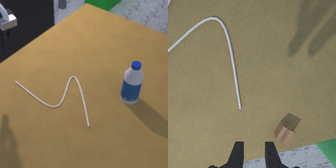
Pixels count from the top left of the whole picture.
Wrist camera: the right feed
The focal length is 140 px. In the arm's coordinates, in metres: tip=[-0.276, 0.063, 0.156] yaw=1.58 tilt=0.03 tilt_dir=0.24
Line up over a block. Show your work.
Block: pixel (284, 133)
Where the gripper would land: (253, 110)
Error right in the picture ≈ 0.060 m
Error up in the picture ≈ -0.038 m
Picture right, in the arm's axes = (cos(yaw), sin(yaw)) = (cos(1.58), sin(1.58)) = (-0.009, 1.000)
Picture up, in the arm's axes = (-sin(yaw), cos(yaw)) = (-1.000, -0.009)
Move = error right · picture right + error up · picture up = 0.060 · (-0.009, 1.000) + (-0.038) · (-1.000, -0.009) = (0.037, 0.060) m
Goal = tip + move = (-0.276, 0.063) + (0.037, 0.060) = (-0.239, 0.123) m
Distance to move = √(0.037² + 0.060²) = 0.070 m
Lined up to begin with (within 0.02 m)? 0.070 ≥ 0.02, so no
